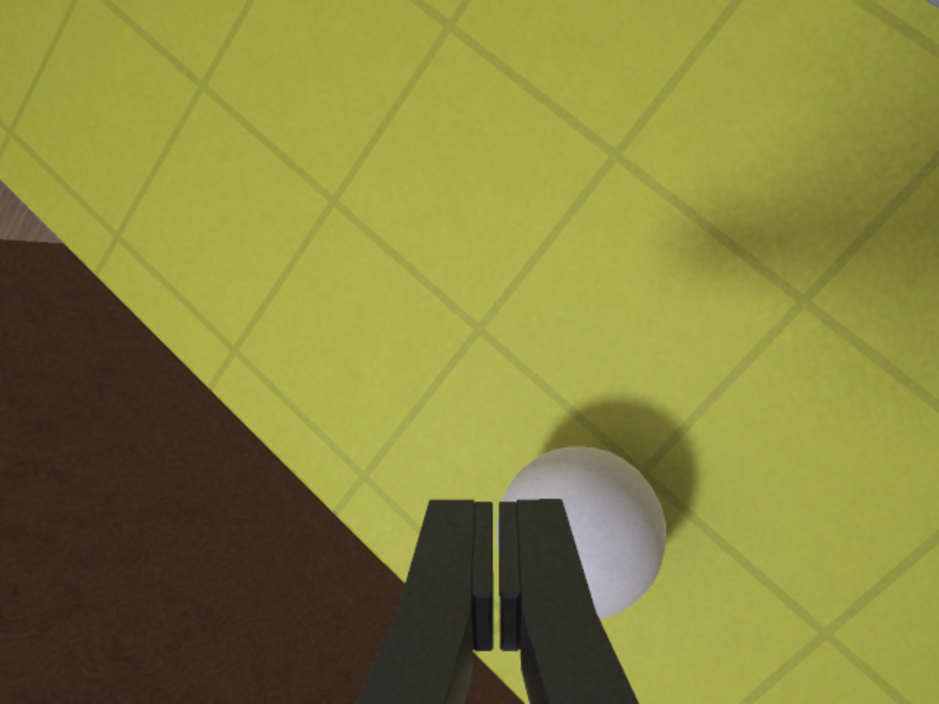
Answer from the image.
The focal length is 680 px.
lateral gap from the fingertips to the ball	1 inch right
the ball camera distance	6 inches
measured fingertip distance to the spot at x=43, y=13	9 inches
